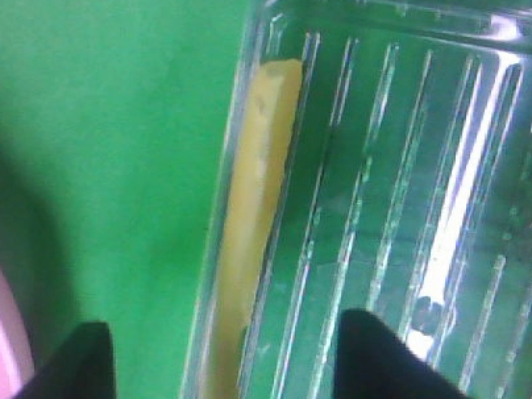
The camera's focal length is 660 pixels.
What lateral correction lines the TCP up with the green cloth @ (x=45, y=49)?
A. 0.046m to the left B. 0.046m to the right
A. 0.046m to the left

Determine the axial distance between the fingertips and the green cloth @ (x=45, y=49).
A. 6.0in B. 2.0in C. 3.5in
C. 3.5in

